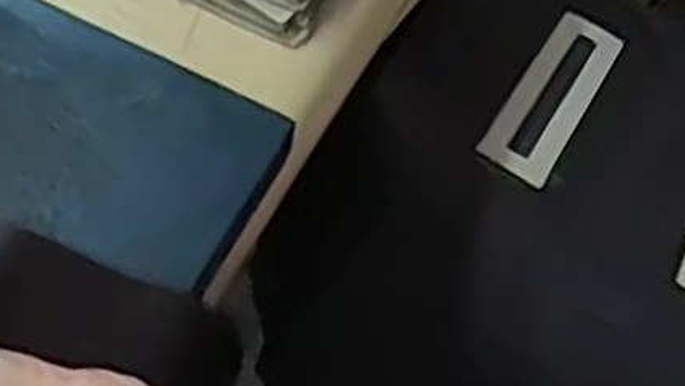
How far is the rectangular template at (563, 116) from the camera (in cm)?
67.4
